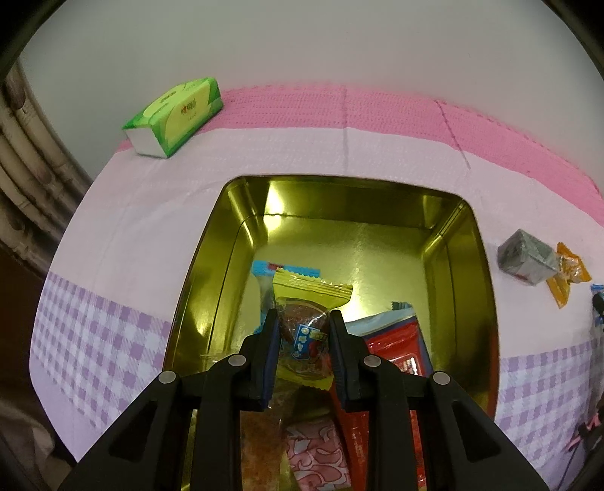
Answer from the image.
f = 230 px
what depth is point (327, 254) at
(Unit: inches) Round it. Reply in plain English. In camera coordinates, point (327, 254) has a depth of 7 inches.
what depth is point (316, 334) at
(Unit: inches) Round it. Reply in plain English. In camera coordinates, point (316, 334) has a depth of 4 inches.
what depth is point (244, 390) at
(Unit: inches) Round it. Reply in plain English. In camera coordinates, point (244, 390) has a depth of 3 inches.
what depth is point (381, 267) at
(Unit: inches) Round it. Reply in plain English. In camera coordinates, point (381, 267) has a depth of 6 inches.
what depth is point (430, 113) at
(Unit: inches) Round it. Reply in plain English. In camera coordinates, point (430, 113) has a depth of 10 inches.
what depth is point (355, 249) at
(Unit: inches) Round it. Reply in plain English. In camera coordinates, point (355, 249) has a depth of 7 inches.
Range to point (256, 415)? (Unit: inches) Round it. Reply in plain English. Point (256, 415) has a depth from the camera of 4 inches.
